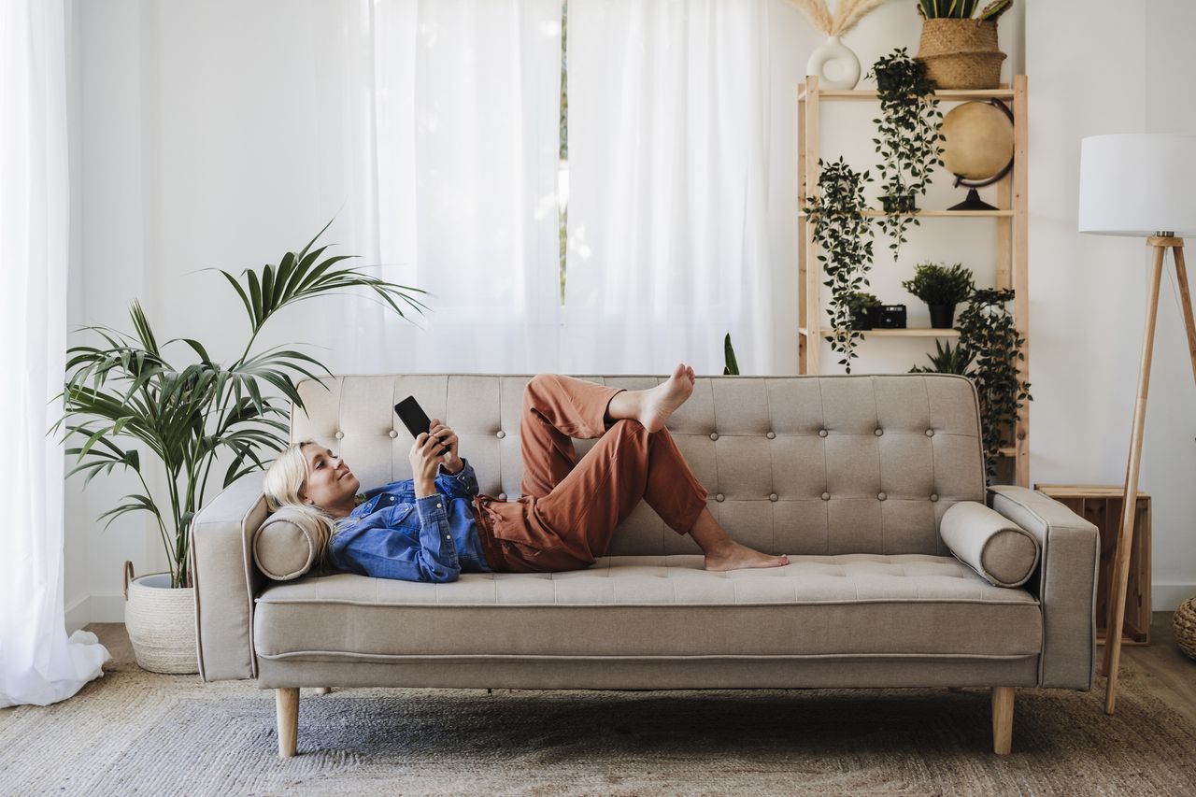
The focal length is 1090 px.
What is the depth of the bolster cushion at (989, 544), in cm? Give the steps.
Edge pixels: (944, 511), (1032, 574)
Physical size ~ 23.6 cm
Apparent size = sqrt((1032 - 944)**2 + (574 - 511)**2) = 108 px
Distance = focal length * physical size / apparent size = 1090 * 23.6 / 108 = 238.2 cm
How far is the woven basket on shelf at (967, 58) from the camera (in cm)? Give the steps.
Edge pixels: (916, 56), (1006, 56)
Physical size ~ 29.9 cm
Apparent size = 1006 - 916 = 90 px
Distance = focal length * physical size / apparent size = 1090 * 29.9 / 90 = 362.1 cm
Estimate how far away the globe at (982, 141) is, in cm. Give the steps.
Edge pixels: (977, 101), (977, 181)
Physical size ~ 27.5 cm
Apparent size = 181 - 101 = 80 px
Distance = focal length * physical size / apparent size = 1090 * 27.5 / 80 = 374.7 cm
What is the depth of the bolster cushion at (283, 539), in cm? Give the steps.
Edge pixels: (288, 506), (287, 581)
Physical size ~ 16.3 cm
Apparent size = sqrt((288 - 287)**2 + (581 - 506)**2) = 75 px
Distance = focal length * physical size / apparent size = 1090 * 16.3 / 75 = 236.9 cm
